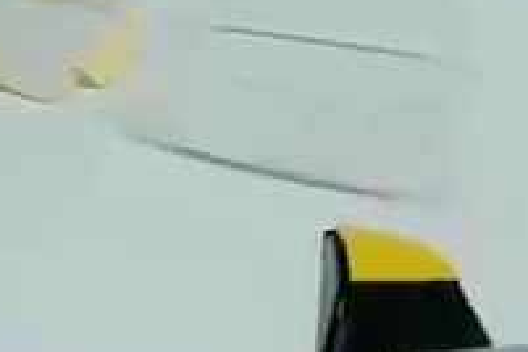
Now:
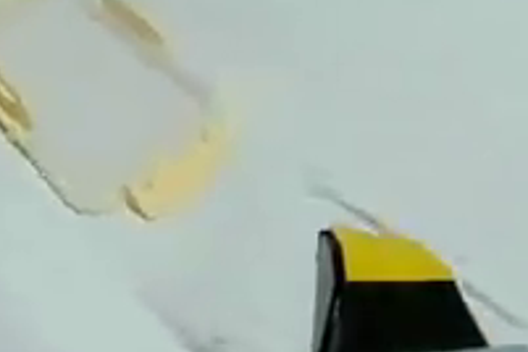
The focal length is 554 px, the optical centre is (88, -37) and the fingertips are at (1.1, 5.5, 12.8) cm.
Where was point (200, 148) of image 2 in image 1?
[123, 35]
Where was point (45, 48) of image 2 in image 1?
out of view
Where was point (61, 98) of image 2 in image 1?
[10, 38]
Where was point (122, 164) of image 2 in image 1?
[69, 62]
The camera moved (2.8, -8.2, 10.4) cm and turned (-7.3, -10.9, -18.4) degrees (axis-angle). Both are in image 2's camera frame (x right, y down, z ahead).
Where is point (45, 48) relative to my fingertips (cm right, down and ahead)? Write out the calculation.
Same point in image 1: out of view, so can't triangulate
Estimated depth ≈ 36.2 cm
Right of the camera = (x - centre x) × depth / focal length = (45 - 88) × 36.2 / 554 = -2.8 cm
Down from the camera = (y - centre y) × depth / focal length = (48 - (-37)) × 36.2 / 554 = 5.6 cm
Offset = (right, down, depth) - fingertips = (-2.8, 5.6, 36.2) - (1.1, 5.5, 12.8) = (-3.9, 0.1, 23.4) cm
Is that point where the fingertips would close? no
